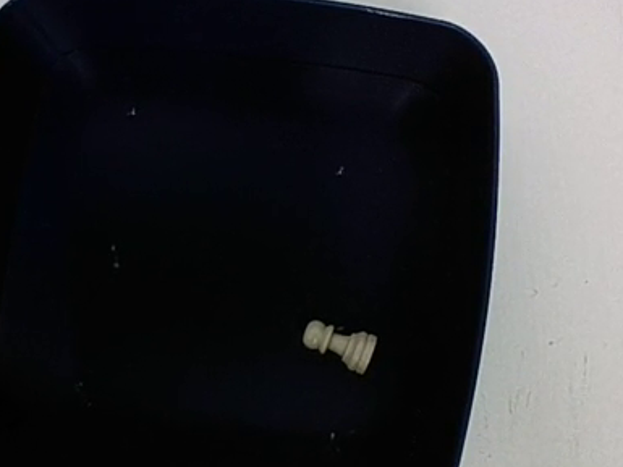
> Where in the image do you see a lone cream pawn, and how far from the camera (in cm)?
(343, 349), 21 centimeters
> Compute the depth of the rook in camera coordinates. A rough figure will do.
I can't see the rook here.
> Camera-to-surface at (570, 370) range? A rough figure will do.
23 centimeters
> What's the distance from my viewpoint to the dark blue tray at (206, 4)? A rough figure will do.
18 centimeters
